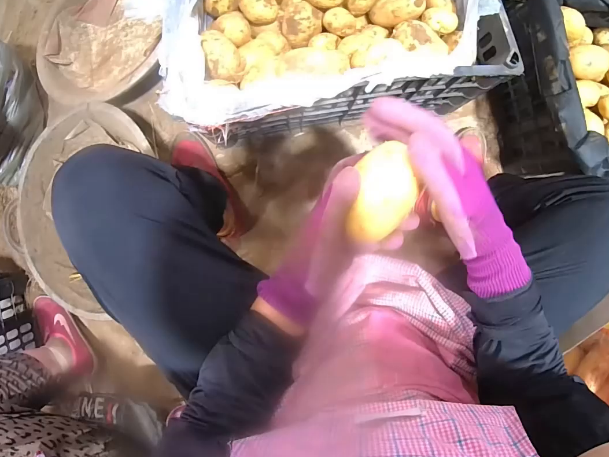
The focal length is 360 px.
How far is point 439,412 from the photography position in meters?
0.26

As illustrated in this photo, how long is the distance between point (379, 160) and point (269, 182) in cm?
44.3

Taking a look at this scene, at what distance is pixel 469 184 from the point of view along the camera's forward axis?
25.5cm

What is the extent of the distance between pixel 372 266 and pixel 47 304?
29.45 inches

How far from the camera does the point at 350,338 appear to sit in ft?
1.21

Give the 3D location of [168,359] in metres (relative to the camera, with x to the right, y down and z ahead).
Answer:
(-0.138, 0.132, 0.324)

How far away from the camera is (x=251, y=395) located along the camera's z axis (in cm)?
31.0

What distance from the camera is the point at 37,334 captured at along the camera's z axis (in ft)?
2.19

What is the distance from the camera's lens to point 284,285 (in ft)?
1.03

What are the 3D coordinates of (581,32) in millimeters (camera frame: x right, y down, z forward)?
(493, -351, 422)

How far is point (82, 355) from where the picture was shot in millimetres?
619

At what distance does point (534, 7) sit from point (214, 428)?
2.476 feet

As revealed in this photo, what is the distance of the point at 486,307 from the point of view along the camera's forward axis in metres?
0.29

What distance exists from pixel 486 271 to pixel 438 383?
0.463ft

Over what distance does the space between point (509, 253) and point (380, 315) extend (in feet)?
0.55

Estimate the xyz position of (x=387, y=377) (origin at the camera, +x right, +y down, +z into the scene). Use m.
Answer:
(0.079, 0.150, 0.327)

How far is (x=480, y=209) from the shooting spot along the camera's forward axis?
0.851 feet

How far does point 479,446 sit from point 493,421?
45 millimetres
